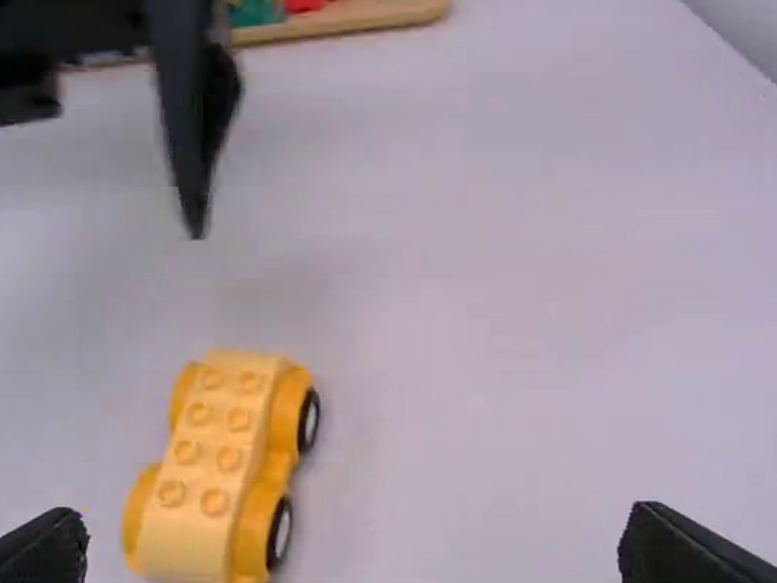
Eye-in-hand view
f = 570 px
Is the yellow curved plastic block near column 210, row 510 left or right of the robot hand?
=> left
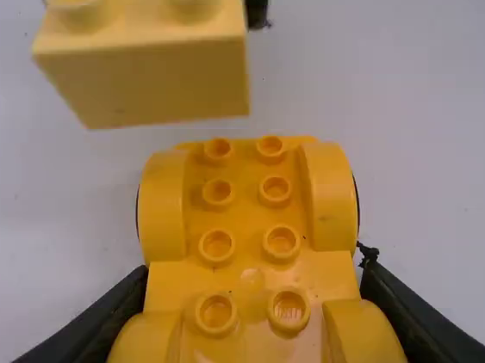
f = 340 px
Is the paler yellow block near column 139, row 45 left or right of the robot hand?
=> left
